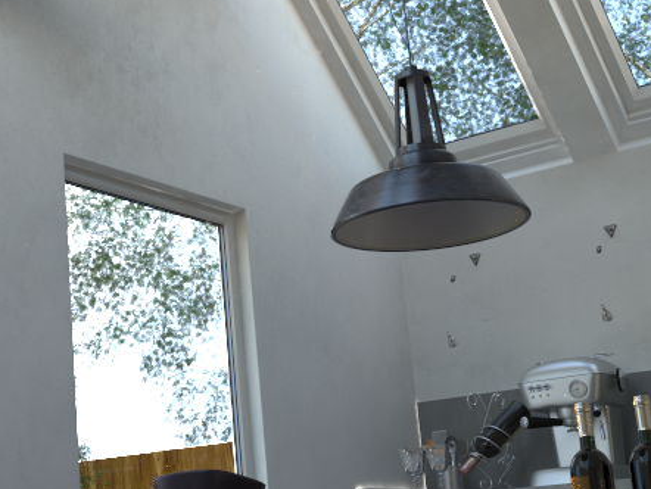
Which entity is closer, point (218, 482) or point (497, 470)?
point (218, 482)

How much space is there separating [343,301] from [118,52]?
1.50 metres

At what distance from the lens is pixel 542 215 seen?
18.0 ft

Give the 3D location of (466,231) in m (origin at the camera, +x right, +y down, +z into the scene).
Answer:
(0.31, -0.03, 3.04)

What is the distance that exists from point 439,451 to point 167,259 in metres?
1.36

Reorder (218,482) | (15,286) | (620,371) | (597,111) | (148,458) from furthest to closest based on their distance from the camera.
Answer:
(597,111) > (620,371) > (148,458) > (15,286) > (218,482)

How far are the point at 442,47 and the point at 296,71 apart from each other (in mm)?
624

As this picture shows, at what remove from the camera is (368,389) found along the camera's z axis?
532 centimetres

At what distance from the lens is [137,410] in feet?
13.7

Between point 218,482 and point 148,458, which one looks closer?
point 218,482

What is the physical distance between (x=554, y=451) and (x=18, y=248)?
2.50 metres

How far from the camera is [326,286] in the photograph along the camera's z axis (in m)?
5.20

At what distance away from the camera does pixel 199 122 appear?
468 cm

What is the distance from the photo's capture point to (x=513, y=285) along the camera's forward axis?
5492 millimetres

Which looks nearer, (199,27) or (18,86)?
(18,86)

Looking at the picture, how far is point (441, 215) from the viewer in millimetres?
3041

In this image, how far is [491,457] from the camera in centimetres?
505

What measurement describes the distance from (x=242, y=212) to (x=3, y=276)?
133 cm

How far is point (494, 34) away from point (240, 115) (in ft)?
3.80

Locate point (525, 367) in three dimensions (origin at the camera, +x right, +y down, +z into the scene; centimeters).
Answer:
(79, 50, 541)

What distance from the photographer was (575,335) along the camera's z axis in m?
5.32

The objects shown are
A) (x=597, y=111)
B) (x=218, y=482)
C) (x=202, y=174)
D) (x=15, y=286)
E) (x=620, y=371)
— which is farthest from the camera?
(x=597, y=111)

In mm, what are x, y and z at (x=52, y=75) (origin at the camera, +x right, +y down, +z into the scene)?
(-863, -537, 4034)
